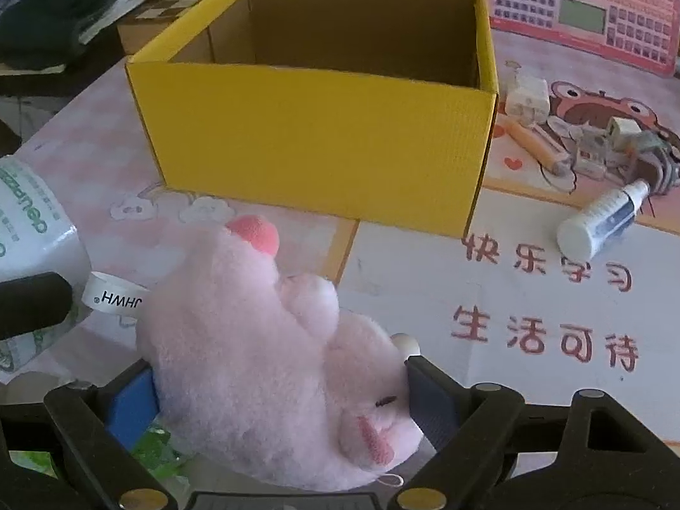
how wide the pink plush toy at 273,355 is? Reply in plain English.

Side to side, the width of the pink plush toy at 273,355 is about 0.057 m.

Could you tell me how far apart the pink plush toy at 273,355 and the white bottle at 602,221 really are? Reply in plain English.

The actual distance between the pink plush toy at 273,355 and the white bottle at 602,221 is close to 0.277 m.

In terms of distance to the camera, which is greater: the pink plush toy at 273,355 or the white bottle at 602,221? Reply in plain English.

In this photo, of the pink plush toy at 273,355 and the white bottle at 602,221, the more distant one is the white bottle.

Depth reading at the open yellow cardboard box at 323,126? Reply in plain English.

The open yellow cardboard box at 323,126 sits 0.283 m from the camera.

